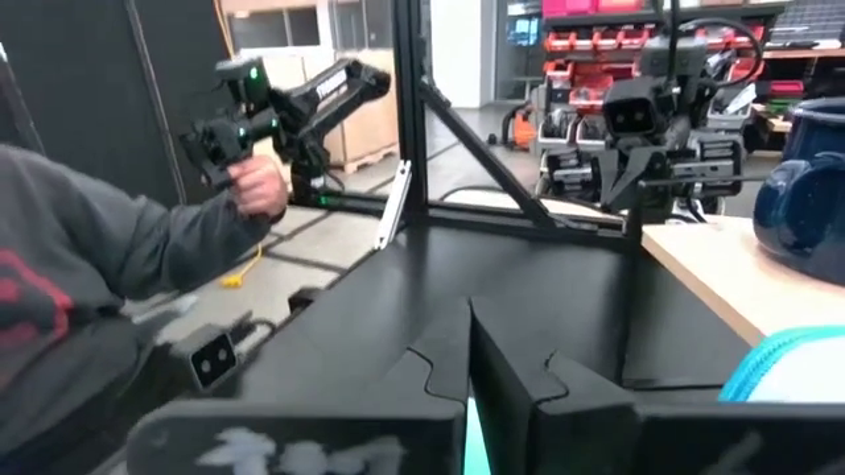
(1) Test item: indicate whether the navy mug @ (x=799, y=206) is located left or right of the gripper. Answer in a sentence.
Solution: Relative to the gripper, the navy mug @ (x=799, y=206) is on the right.
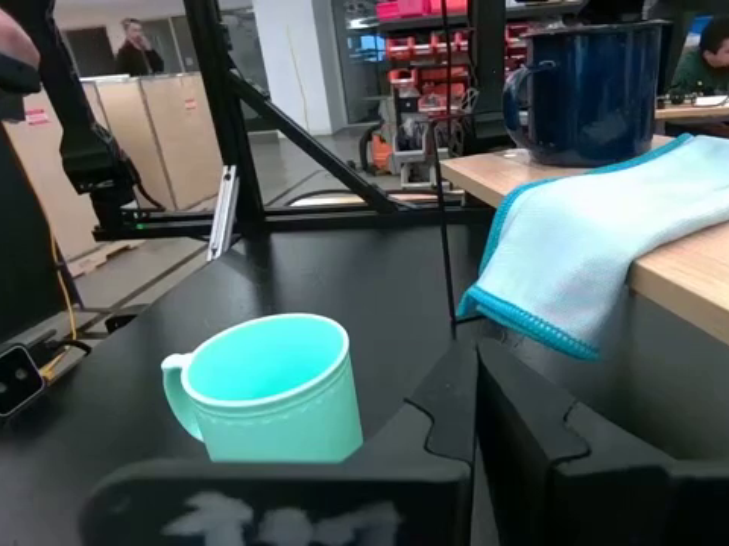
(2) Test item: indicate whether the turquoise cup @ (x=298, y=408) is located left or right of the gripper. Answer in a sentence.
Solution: Relative to the gripper, the turquoise cup @ (x=298, y=408) is on the left.
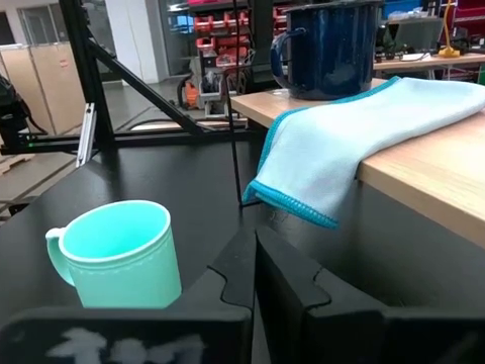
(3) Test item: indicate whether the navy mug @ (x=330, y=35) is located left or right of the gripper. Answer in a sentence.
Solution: Relative to the gripper, the navy mug @ (x=330, y=35) is on the right.
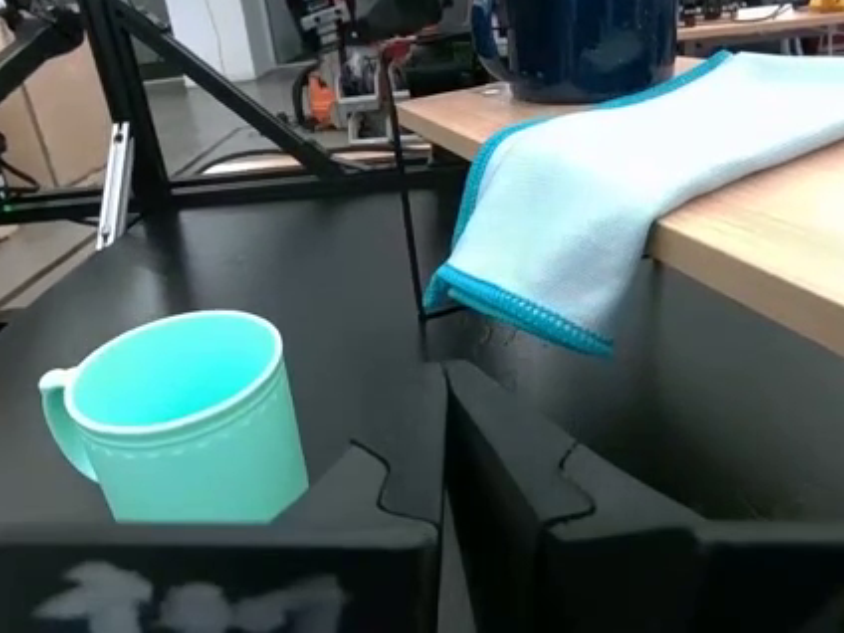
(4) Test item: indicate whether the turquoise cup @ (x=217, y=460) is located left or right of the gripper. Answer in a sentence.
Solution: Relative to the gripper, the turquoise cup @ (x=217, y=460) is on the left.
